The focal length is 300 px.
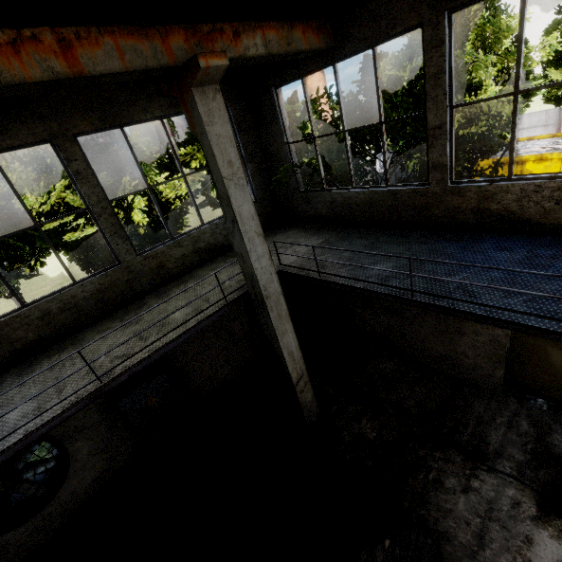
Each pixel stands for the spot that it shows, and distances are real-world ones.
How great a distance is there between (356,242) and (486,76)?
354 inches

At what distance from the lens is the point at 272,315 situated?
6.09m

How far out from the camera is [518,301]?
3.80m

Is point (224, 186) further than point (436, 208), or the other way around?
point (436, 208)

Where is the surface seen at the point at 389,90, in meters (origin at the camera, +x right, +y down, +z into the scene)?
(5.77, -10.06, 15.86)

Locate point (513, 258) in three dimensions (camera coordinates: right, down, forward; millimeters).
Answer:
(3654, -362, 4661)

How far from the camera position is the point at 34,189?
10263 mm

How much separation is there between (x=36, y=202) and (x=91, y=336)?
709 centimetres

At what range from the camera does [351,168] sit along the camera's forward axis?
7.09 m

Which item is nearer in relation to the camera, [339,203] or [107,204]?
[107,204]

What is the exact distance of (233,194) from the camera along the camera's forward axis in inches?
198

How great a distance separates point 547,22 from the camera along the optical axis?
62.9 m

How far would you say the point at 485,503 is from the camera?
5343 mm

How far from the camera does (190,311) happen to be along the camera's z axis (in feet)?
19.8

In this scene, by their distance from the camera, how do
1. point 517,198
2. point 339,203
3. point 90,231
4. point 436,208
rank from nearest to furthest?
point 517,198 < point 436,208 < point 339,203 < point 90,231

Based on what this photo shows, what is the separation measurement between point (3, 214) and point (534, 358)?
1644cm

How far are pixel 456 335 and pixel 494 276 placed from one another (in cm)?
325

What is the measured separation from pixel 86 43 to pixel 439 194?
19.3ft

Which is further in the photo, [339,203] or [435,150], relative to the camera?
[339,203]

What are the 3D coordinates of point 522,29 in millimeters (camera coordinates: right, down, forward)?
(3335, -3462, 4095)

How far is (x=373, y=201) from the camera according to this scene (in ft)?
23.0

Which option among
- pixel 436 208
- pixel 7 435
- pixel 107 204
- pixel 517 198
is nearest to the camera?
pixel 7 435

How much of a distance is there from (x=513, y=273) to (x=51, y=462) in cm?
958
